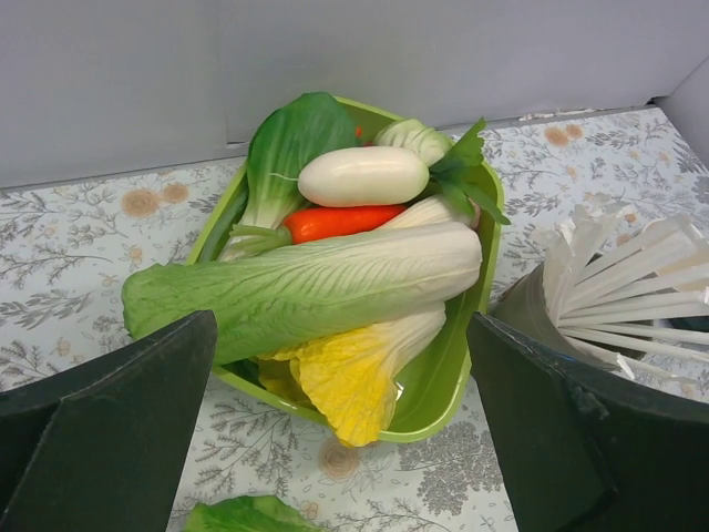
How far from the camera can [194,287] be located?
1.023ft

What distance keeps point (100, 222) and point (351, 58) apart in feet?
1.107

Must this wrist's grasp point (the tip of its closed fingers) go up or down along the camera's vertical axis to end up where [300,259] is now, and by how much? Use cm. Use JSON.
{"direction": "up", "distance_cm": 2.6}

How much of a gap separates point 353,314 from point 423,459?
0.625ft

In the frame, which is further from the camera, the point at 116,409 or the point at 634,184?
the point at 634,184

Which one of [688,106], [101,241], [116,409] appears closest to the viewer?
[116,409]

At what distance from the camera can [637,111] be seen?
0.748 m

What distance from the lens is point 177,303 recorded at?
30.5 cm

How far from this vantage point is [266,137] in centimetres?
42.5

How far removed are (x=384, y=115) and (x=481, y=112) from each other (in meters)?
0.218

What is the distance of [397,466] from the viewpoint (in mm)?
425

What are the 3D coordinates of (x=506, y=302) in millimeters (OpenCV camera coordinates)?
(156, 31, 419)

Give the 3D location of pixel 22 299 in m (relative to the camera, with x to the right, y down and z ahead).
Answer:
(-0.324, 0.030, 0.430)

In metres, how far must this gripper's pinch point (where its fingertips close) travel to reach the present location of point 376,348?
0.221

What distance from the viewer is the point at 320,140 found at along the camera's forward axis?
16.84 inches

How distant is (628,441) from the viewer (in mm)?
66

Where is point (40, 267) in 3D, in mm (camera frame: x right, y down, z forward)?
(-318, -3, 447)

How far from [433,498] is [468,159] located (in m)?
0.339

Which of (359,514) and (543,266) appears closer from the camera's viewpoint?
(543,266)

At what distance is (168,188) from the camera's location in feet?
1.691

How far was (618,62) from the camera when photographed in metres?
0.654

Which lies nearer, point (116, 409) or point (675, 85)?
point (116, 409)

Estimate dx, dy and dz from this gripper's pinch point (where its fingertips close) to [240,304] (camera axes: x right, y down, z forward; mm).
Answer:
(-74, 7, 163)

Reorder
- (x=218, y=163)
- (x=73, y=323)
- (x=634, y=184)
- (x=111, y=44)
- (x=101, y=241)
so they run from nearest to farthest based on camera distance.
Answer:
1. (x=111, y=44)
2. (x=73, y=323)
3. (x=101, y=241)
4. (x=218, y=163)
5. (x=634, y=184)

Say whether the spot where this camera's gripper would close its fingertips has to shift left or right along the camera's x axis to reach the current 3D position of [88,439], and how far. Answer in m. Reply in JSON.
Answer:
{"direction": "left", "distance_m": 0.045}

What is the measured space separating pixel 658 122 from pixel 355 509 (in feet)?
2.603

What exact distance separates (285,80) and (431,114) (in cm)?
23.5
